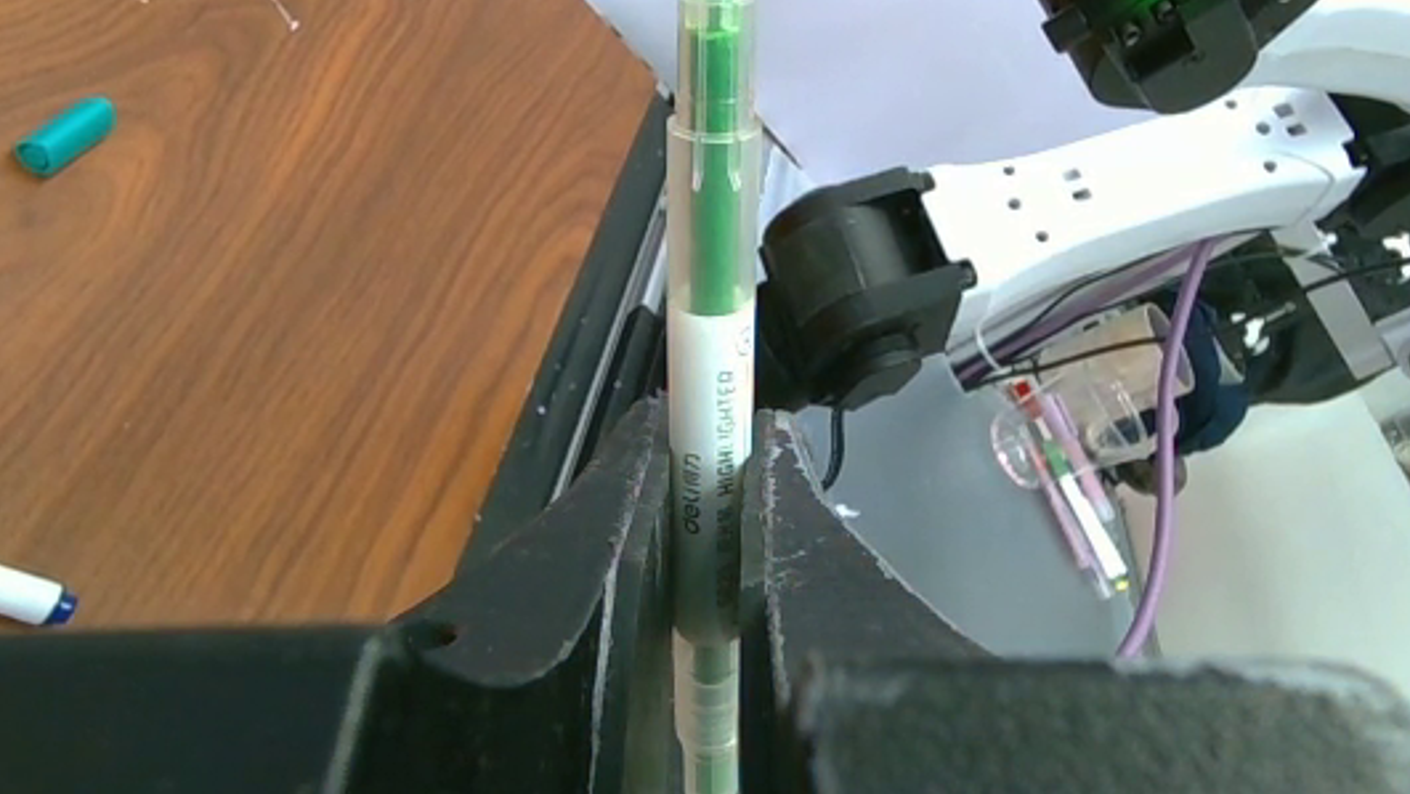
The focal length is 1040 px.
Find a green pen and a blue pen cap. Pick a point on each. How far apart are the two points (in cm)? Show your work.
Green pen: at (715, 158), depth: about 10.1 cm
Blue pen cap: at (78, 131), depth: about 31.5 cm
Offset in the image plane: about 21.0 cm
Depth offset = 31.5 - 10.1 = 21.4 cm
Total distance = sqrt(offset in the image plane^2 + depth offset^2) = sqrt(21.0^2 + 21.4^2) = 30.0 cm
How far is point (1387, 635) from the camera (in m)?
2.165
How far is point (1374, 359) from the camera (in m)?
0.766
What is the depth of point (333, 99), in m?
0.427
